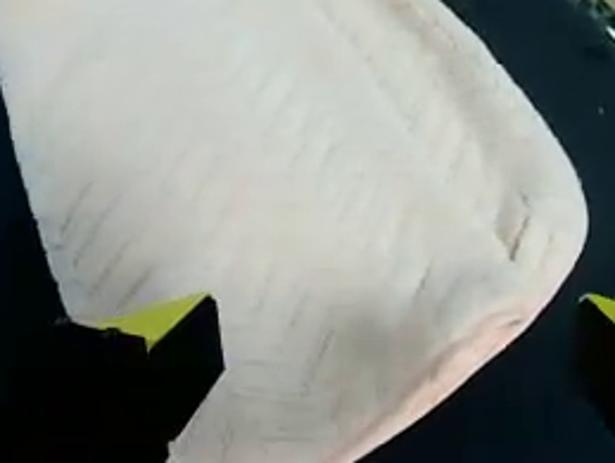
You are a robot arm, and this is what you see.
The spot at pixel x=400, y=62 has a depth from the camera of 24.8 centimeters.
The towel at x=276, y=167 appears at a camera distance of 23.0 centimeters.
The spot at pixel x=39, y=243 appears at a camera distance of 23.5 centimeters.
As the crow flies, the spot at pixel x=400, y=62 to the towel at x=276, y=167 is 8.8 centimeters.
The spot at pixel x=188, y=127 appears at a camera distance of 23.8 centimeters.
